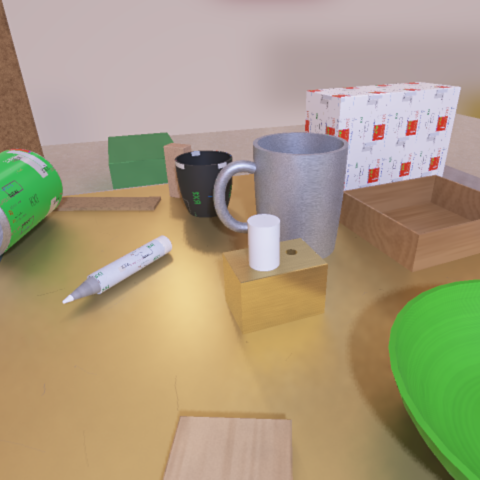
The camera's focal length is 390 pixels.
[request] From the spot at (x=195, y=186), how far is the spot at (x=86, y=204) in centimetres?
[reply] 14.4 centimeters
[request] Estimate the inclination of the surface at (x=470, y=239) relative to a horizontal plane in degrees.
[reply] 90 deg
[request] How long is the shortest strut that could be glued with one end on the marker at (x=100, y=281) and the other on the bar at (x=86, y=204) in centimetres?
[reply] 9.7 centimeters
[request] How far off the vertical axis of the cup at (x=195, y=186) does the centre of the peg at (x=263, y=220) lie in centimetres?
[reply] 19.8 centimeters
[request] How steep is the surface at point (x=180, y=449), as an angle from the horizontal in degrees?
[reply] 0 deg
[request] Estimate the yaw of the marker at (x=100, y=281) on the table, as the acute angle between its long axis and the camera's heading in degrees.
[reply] 35 deg
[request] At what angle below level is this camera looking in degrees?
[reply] 27 deg
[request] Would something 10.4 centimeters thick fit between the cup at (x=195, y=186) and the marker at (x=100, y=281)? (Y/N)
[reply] N
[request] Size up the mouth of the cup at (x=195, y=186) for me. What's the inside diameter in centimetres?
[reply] 5.7 centimeters
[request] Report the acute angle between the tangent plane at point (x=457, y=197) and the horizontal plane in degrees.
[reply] 90 deg
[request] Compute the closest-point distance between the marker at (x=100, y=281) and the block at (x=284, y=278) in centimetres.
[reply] 8.3 centimeters
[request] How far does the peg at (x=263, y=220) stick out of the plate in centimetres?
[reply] 3.1 centimeters
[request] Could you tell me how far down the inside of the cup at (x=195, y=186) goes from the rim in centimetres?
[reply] 5.7 centimeters
